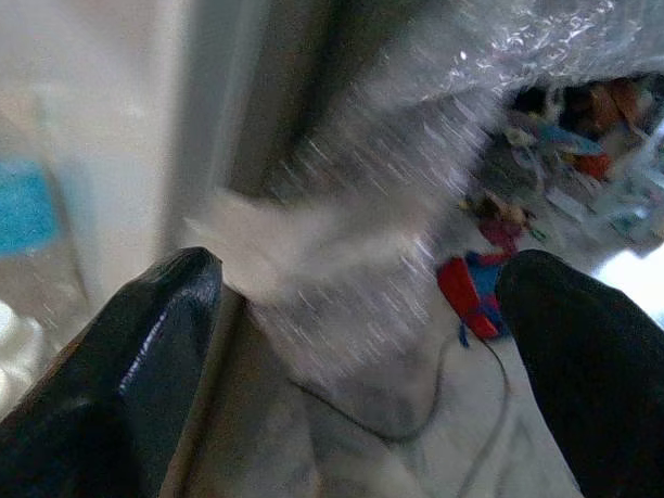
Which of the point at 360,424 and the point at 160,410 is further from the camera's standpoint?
the point at 360,424

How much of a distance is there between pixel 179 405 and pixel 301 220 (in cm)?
10.5

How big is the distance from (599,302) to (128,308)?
0.07 metres

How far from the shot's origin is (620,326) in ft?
0.22

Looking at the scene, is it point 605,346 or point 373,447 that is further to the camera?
point 373,447

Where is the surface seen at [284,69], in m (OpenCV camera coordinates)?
(-0.018, -0.068, 0.167)

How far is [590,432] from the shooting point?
71mm

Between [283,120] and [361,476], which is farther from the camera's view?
[361,476]

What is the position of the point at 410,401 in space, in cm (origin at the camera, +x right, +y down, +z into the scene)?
(15.6, 30.5, 89.4)

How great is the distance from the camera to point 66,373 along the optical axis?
6.0 centimetres

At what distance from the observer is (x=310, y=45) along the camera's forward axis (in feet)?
0.51

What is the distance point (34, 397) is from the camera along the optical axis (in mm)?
58

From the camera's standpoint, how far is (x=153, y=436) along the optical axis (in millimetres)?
67

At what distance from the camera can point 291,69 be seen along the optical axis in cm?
16.5

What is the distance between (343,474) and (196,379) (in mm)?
801

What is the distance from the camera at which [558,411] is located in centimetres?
7.9

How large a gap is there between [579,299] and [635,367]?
0.60 inches

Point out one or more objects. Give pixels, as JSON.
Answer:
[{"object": "crinkled silvery sheet", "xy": [437, 204]}]
